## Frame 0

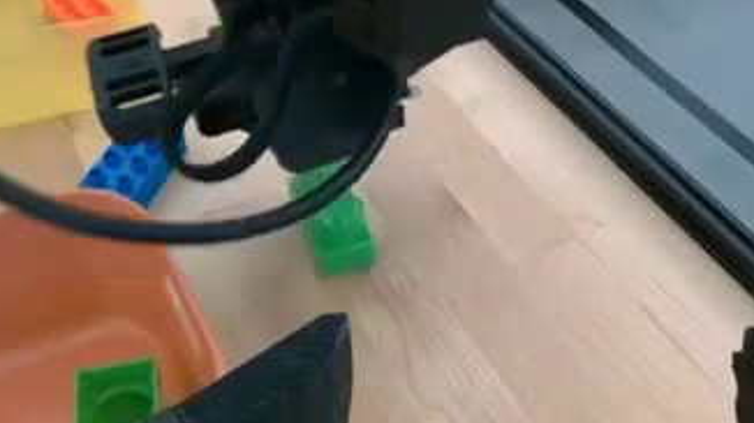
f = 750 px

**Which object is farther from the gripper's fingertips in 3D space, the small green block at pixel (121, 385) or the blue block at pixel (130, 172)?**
blue block

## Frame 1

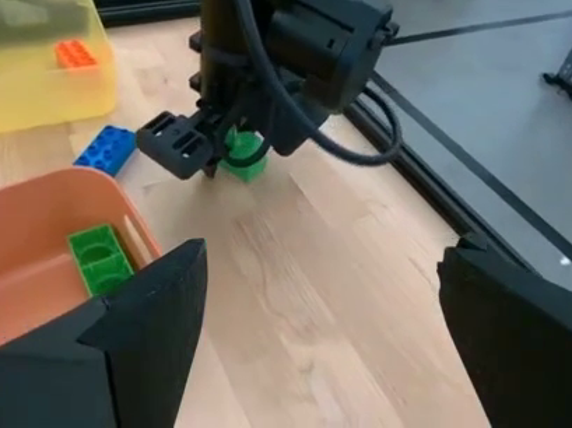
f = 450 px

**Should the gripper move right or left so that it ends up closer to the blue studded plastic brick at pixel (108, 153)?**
left

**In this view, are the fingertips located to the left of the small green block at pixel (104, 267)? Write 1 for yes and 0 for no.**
0

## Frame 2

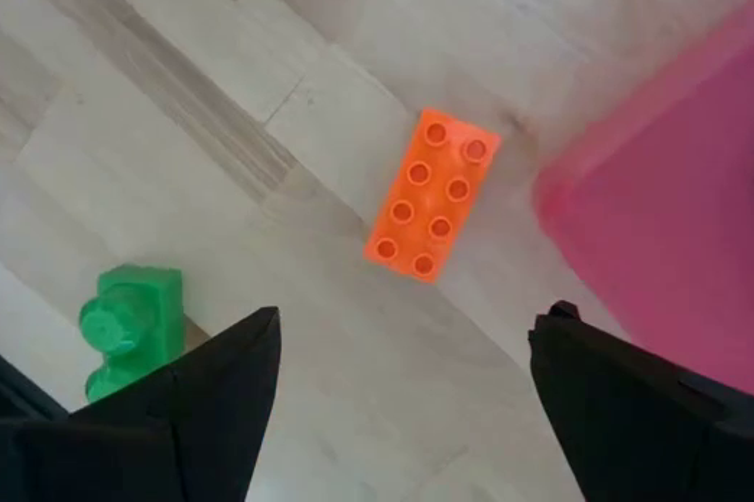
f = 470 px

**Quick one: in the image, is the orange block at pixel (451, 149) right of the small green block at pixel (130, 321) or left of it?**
right

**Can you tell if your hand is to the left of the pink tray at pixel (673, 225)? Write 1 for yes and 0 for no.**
1

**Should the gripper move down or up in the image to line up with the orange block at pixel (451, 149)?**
up

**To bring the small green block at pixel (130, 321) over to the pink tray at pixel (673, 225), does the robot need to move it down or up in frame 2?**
up

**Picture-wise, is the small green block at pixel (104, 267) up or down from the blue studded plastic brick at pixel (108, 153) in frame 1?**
down

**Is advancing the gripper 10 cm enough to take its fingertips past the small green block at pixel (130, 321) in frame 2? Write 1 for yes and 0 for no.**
1

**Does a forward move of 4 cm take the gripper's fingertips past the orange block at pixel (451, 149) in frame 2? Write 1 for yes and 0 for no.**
0

